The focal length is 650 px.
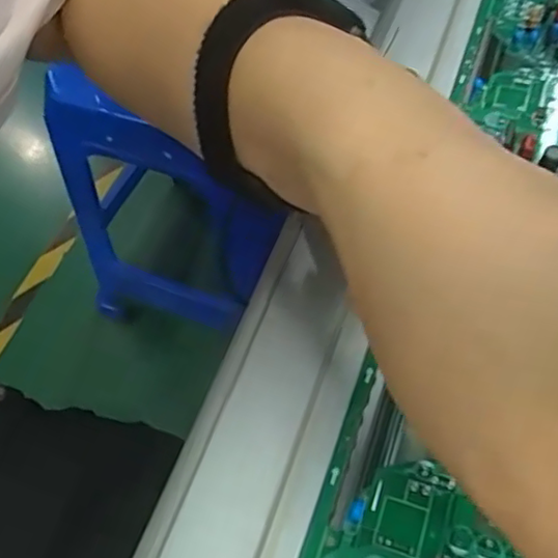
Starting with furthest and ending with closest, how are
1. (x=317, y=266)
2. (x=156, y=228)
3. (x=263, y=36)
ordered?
1. (x=156, y=228)
2. (x=317, y=266)
3. (x=263, y=36)

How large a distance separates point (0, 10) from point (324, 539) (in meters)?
0.214

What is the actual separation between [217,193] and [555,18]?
18.10 inches

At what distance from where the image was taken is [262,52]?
0.173 meters

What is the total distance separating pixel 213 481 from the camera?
0.703 ft

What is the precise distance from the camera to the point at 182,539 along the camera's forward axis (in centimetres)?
20.3

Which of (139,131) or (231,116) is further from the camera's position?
(139,131)

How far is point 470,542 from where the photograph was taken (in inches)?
8.15

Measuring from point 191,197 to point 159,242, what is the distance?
0.188 metres

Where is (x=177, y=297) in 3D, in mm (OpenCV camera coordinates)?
(-150, 27, 969)

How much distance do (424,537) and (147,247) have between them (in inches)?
52.21

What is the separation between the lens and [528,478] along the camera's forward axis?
0.378ft

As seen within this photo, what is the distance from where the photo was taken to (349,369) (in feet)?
0.785

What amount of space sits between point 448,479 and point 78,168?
75.5 cm

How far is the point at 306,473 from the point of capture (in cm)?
21.9

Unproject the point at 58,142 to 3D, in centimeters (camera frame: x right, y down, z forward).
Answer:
(-27.9, -17.3, 82.4)

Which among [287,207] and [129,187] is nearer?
[287,207]

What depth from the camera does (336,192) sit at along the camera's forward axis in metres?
0.142

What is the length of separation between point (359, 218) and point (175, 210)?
1252 millimetres

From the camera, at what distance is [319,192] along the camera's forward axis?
14.5 centimetres

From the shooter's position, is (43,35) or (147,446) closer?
(43,35)

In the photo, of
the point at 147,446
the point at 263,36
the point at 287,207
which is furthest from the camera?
the point at 147,446

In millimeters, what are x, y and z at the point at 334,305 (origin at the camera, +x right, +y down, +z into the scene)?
(21, 10, 249)
